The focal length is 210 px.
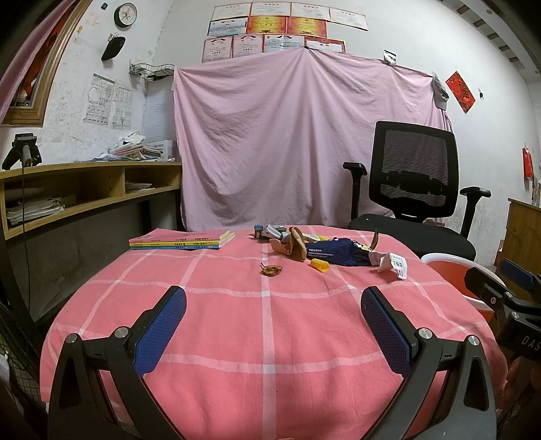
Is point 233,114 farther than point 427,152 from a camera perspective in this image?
Yes

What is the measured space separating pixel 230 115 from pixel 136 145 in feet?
1.792

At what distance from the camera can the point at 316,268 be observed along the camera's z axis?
11.63 inches

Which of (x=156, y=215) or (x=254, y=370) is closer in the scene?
(x=254, y=370)

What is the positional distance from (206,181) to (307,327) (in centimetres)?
108.9

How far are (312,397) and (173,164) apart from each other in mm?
1092

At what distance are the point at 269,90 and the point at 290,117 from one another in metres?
0.209

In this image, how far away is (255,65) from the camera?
3.156ft

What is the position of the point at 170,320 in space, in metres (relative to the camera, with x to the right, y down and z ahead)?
(-0.050, 0.046, 0.087)

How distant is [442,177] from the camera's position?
0.696 meters

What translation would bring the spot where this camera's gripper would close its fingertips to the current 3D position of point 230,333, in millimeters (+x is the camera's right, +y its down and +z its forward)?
(-38, 62, 40)

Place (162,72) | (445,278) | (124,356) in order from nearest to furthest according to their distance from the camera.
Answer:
(124,356)
(445,278)
(162,72)

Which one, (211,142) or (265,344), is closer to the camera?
(265,344)

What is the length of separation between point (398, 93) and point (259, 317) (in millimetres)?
1507

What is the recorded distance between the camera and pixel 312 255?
0.330m

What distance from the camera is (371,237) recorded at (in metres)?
0.420

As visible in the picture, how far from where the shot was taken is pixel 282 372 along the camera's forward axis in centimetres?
13.1

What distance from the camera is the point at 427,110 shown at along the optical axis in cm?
96.3

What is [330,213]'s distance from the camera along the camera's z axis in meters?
1.141

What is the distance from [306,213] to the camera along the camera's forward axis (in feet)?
3.798

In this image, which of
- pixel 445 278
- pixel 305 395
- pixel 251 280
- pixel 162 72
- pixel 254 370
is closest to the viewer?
pixel 305 395

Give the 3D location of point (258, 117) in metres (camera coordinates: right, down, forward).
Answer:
(-0.076, -0.625, 1.054)

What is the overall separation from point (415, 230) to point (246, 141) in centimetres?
95.0

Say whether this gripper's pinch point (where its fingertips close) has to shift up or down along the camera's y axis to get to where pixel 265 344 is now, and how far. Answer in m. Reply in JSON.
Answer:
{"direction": "down", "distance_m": 0.066}

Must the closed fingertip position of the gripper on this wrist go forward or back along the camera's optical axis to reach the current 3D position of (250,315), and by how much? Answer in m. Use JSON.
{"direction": "forward", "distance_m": 0.066}

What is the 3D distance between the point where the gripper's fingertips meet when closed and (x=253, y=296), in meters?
0.109

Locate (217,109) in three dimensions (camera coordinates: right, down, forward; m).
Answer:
(-0.315, -0.690, 1.030)
